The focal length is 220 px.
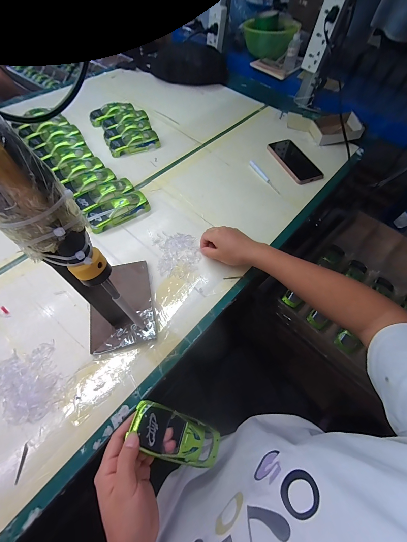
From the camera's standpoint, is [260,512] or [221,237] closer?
[260,512]

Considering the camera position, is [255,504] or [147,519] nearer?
[255,504]

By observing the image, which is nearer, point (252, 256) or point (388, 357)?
point (388, 357)

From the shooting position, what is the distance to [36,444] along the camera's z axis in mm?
289

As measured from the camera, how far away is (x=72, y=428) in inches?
11.86

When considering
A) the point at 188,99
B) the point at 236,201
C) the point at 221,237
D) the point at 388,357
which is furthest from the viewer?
the point at 188,99

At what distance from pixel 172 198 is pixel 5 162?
41.5 cm

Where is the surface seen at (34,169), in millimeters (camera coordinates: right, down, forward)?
(-99, -60, 132)

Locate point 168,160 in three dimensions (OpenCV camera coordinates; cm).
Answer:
(-9.0, -28.8, 58.5)

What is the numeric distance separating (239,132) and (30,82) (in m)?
0.947

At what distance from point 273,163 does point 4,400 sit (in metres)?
0.704

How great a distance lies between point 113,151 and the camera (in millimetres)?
571

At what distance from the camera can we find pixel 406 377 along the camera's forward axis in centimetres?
23.0

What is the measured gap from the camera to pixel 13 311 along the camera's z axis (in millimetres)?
372

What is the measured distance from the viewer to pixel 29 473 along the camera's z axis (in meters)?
0.276

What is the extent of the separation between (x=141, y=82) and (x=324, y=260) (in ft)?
2.753

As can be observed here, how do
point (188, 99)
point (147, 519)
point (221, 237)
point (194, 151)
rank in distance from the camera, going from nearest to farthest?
point (147, 519) → point (221, 237) → point (194, 151) → point (188, 99)

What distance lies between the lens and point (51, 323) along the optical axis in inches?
14.43

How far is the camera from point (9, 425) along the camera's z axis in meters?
0.295

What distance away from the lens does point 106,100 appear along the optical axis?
0.693 metres

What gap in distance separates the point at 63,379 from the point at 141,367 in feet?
0.365

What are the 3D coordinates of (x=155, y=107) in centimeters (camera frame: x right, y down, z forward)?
(-14.8, -49.9, 68.7)

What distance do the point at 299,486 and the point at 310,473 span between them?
0.014m
